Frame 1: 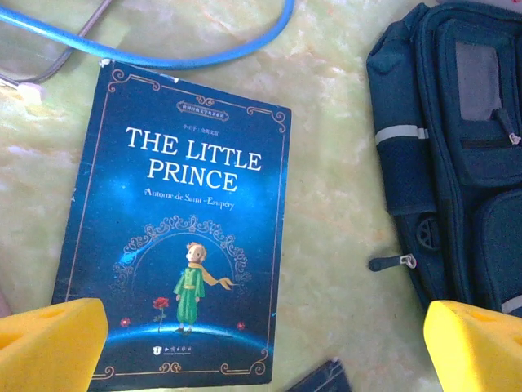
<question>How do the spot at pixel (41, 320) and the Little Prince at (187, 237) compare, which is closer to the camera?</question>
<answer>The spot at pixel (41, 320)</answer>
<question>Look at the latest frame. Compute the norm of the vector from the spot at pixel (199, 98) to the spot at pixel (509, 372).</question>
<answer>Approximately 22.8 cm</answer>
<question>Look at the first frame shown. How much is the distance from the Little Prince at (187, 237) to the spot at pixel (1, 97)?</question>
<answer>Approximately 14.5 cm</answer>
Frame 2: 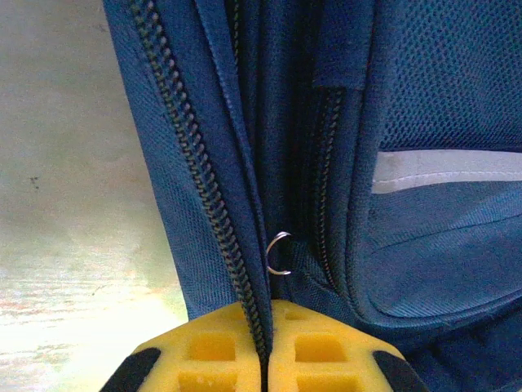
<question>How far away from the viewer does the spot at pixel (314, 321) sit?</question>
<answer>Approximately 7.6 cm</answer>
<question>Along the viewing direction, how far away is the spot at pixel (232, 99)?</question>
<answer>Approximately 6.3 cm</answer>
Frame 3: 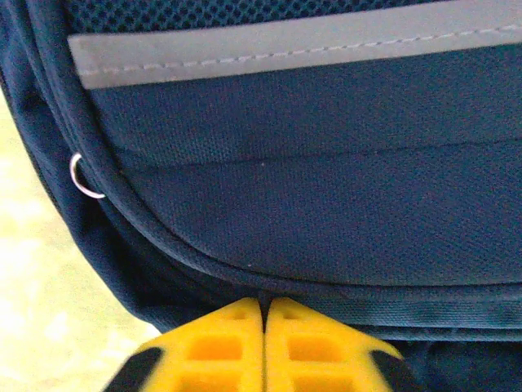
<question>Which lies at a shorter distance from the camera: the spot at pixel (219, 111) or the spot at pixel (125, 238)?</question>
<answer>The spot at pixel (219, 111)</answer>
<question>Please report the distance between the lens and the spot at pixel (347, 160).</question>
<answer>Approximately 7.4 cm</answer>
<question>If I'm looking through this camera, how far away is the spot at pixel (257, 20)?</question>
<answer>Approximately 6.4 cm</answer>
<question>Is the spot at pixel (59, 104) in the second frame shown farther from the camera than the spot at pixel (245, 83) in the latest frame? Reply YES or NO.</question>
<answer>YES</answer>
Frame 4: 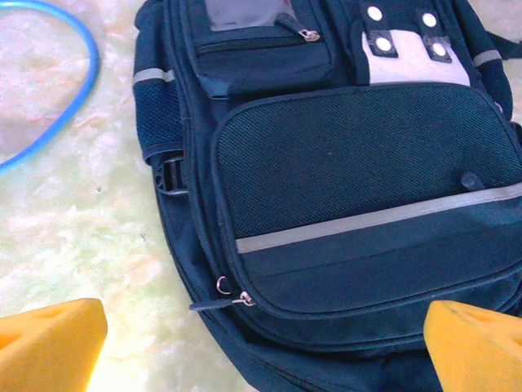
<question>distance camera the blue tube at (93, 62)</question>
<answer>Approximately 32.7 cm</answer>
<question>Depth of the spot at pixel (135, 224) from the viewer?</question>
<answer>Approximately 29.2 cm</answer>
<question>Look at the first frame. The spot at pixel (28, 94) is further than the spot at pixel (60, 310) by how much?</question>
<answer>Approximately 12.2 cm</answer>
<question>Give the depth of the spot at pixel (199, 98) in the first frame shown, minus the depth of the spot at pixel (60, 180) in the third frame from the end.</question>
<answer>14.5 cm</answer>
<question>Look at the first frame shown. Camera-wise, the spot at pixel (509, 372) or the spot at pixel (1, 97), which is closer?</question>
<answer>The spot at pixel (509, 372)</answer>
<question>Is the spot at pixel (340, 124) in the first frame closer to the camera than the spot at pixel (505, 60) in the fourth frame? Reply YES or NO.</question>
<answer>YES</answer>
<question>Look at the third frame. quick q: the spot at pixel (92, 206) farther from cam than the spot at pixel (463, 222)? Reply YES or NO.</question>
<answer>YES</answer>
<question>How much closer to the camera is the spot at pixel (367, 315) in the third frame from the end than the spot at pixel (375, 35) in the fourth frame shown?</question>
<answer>13.6 cm</answer>
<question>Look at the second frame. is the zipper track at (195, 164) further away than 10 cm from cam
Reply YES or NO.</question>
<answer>NO</answer>
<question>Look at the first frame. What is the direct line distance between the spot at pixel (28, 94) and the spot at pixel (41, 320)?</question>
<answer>Approximately 18.6 cm</answer>
